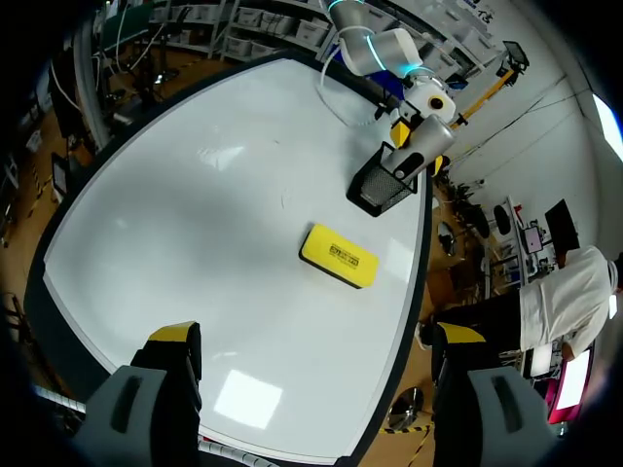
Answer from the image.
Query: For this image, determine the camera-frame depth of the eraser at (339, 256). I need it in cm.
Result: 27
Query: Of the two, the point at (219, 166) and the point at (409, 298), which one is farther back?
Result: point at (409, 298)
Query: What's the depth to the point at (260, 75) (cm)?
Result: 41
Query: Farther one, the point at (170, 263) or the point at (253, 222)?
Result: point at (253, 222)
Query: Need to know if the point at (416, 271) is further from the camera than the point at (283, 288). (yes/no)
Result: yes
